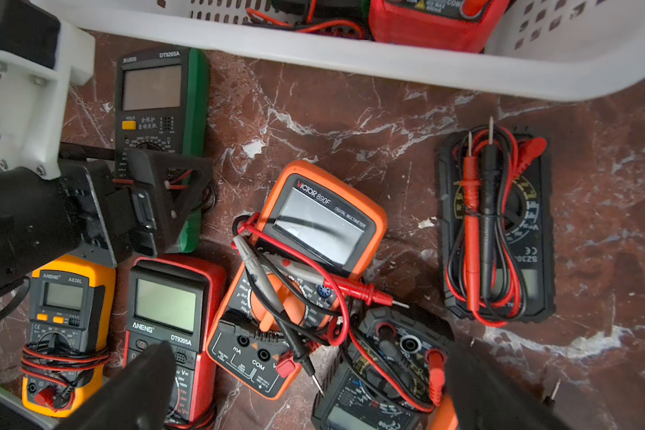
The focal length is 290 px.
- Whether the basket located at 351,63 is to the gripper's right.
A) No
B) Yes
- B
- How far would the fingers have to move in a straight line to touch the orange meter located at 320,221?
A) 4.3 inches
B) 2.5 inches
- A
- In gripper-forward terms, how far away is the basket located at 351,63 from the tips?
A) 6.6 inches
B) 3.2 inches
C) 13.7 inches
D) 1.5 inches
- B
